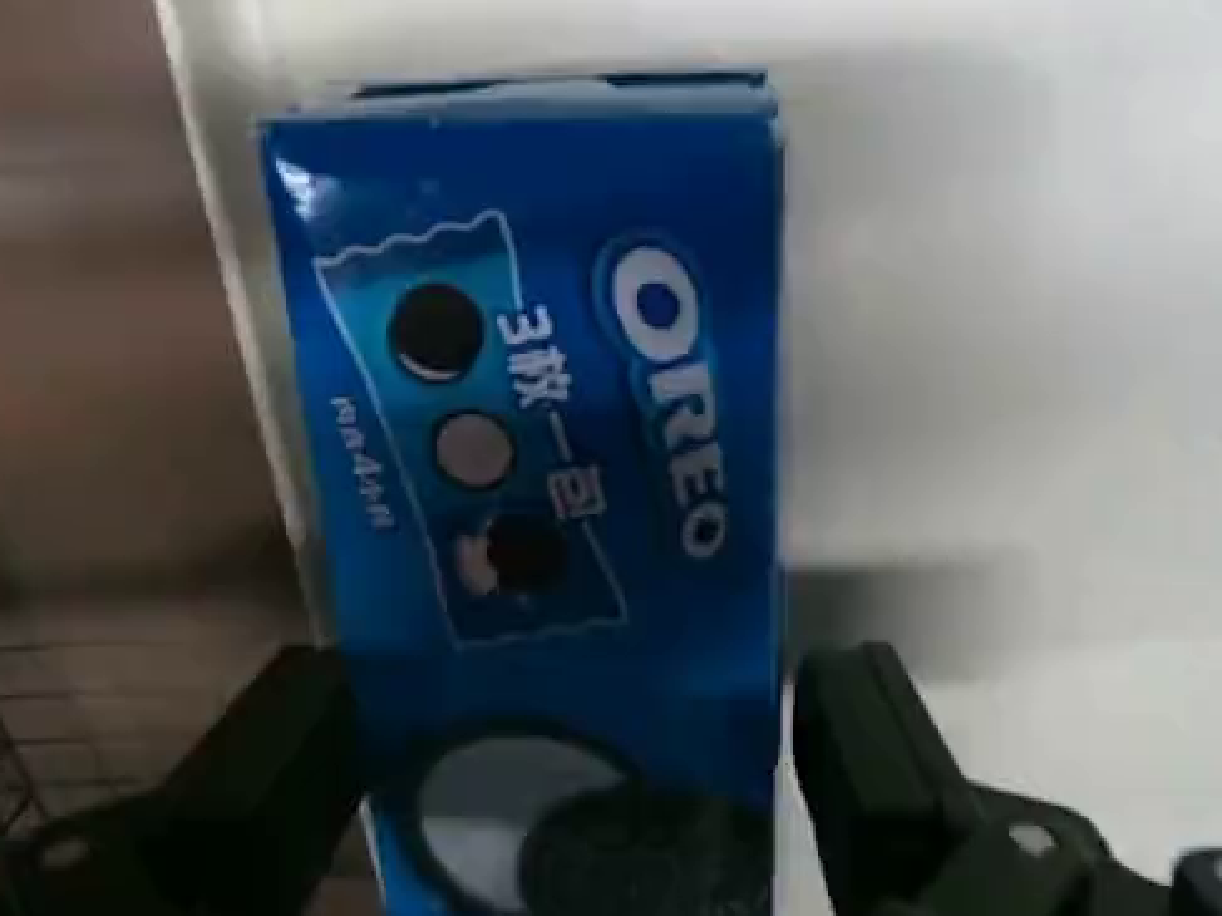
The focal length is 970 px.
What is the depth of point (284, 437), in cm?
18.5
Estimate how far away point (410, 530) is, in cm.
12.4
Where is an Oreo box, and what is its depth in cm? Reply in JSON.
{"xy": [533, 267], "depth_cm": 11.1}
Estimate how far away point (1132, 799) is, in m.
0.198
